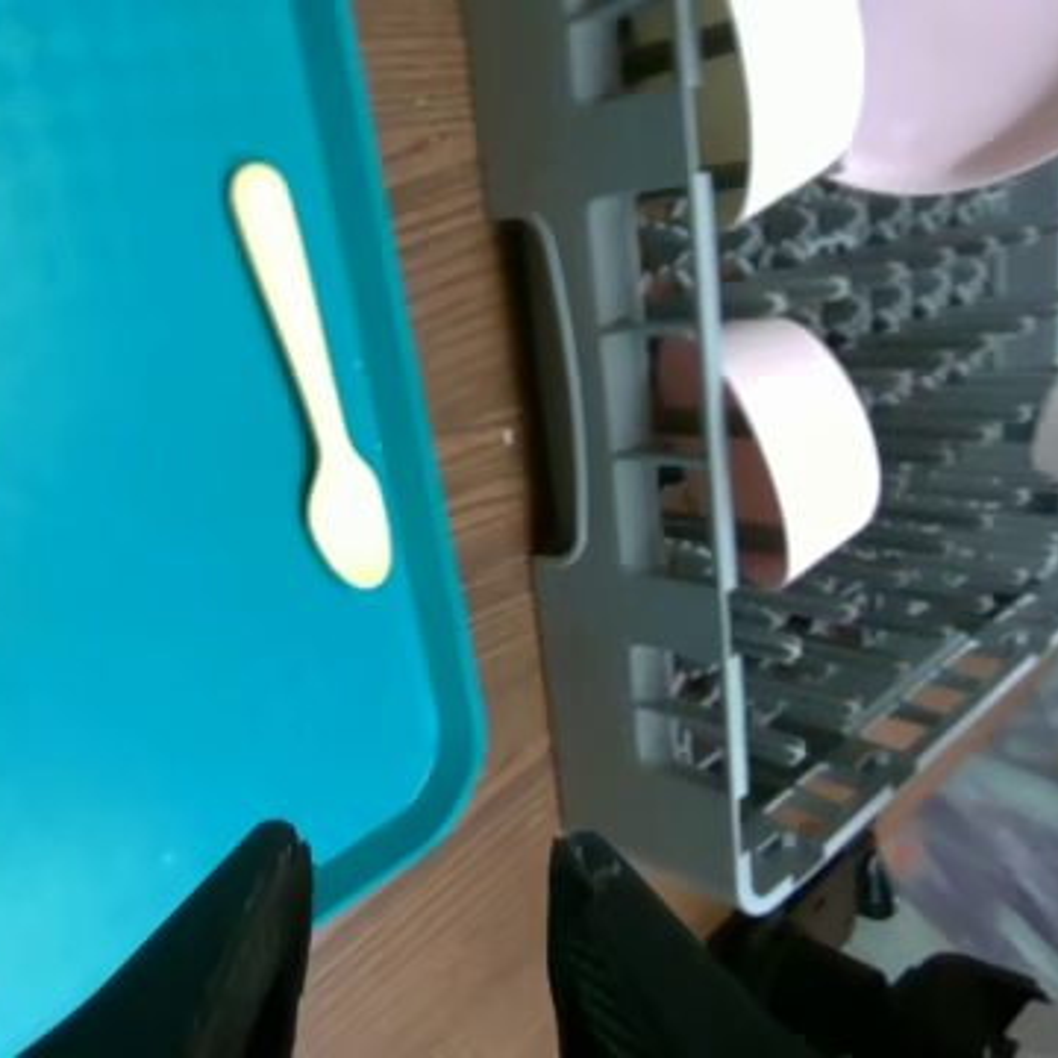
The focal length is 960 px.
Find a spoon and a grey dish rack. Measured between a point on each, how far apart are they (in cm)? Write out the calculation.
Spoon: at (348, 518), depth ~ 37.0 cm
Grey dish rack: at (706, 730), depth ~ 41.4 cm
Gap in the image plane ~ 17.7 cm
Depth gap = 41.4 - 37.0 = 4.4 cm
Total distance = sqrt(gap in the image plane**2 + depth gap**2) = sqrt(17.7**2 + 4.4**2) = 18.2 cm
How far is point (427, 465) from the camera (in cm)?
38.8
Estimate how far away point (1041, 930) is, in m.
1.031
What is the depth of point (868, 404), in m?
0.616
